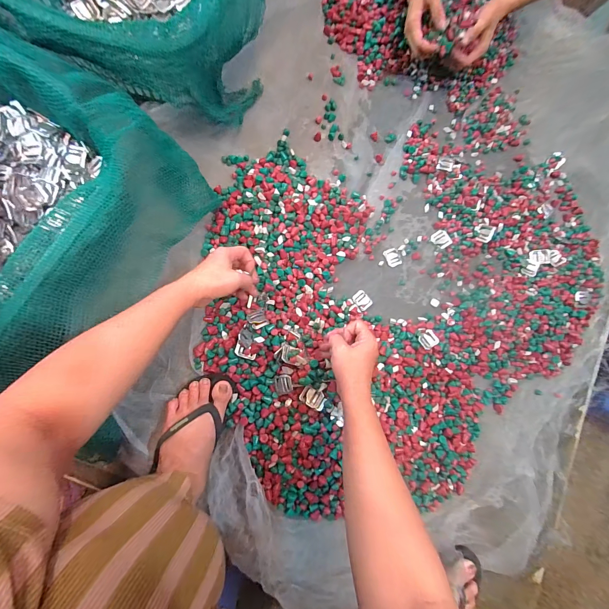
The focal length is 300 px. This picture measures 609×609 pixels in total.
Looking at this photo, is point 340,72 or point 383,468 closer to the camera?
point 383,468

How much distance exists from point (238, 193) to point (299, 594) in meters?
0.633

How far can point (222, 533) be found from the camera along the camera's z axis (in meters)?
0.429

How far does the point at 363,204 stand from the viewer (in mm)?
581

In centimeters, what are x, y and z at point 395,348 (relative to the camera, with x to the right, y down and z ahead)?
(16.8, 8.0, 54.5)

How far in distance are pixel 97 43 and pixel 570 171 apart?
3.048ft

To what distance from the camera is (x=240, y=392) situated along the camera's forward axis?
500mm

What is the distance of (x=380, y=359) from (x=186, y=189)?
43.0 centimetres

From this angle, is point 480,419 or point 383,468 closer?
point 383,468

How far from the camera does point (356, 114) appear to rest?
60.4cm

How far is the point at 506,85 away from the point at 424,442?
0.779 m

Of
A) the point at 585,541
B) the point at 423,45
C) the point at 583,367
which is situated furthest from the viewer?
the point at 585,541

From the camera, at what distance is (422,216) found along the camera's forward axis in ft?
1.994

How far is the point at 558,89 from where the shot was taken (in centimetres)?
67.1

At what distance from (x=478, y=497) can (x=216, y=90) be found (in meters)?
0.842

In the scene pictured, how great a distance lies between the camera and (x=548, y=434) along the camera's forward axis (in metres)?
0.595

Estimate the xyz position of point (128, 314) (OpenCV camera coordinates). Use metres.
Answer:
(-0.188, 0.010, 0.318)

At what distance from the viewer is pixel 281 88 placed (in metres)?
0.588

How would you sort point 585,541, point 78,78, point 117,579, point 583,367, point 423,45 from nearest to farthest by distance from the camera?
1. point 117,579
2. point 78,78
3. point 423,45
4. point 583,367
5. point 585,541

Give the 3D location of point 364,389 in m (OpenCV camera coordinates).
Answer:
(0.077, 0.109, 0.381)

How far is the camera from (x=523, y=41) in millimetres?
664

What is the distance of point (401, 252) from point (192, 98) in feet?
1.457

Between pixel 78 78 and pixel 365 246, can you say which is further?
pixel 365 246
